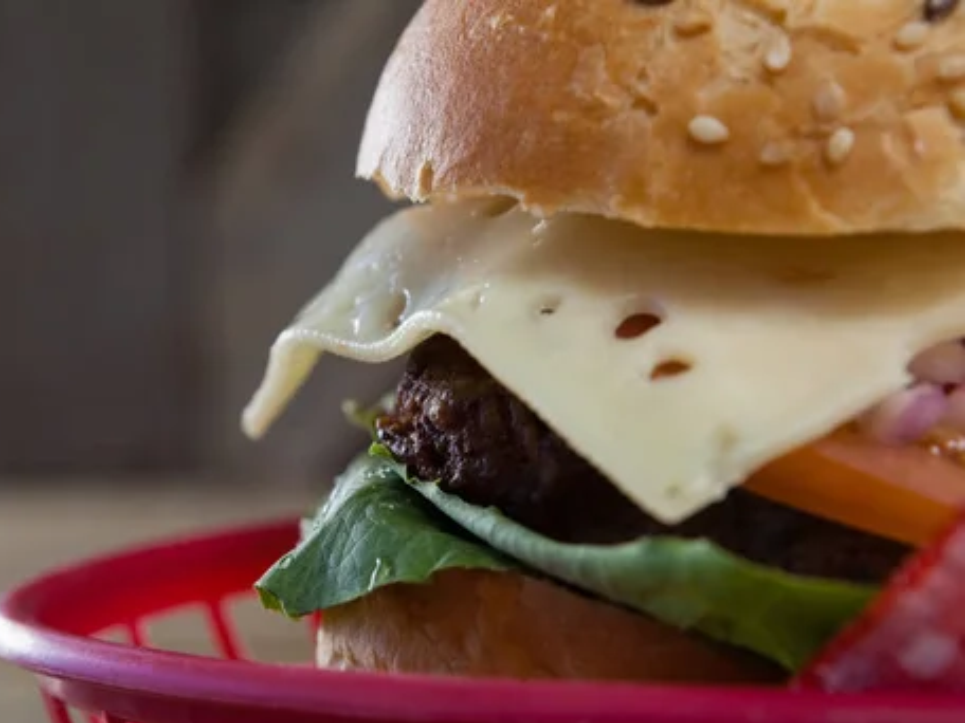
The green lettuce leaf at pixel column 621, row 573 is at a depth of 0.296 m.
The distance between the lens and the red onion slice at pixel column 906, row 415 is 0.308 m.
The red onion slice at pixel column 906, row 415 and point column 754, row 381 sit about 0.022 m from each other.
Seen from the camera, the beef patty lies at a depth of 0.327 m.
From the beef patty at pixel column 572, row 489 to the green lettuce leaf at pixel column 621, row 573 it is 0.033 m.
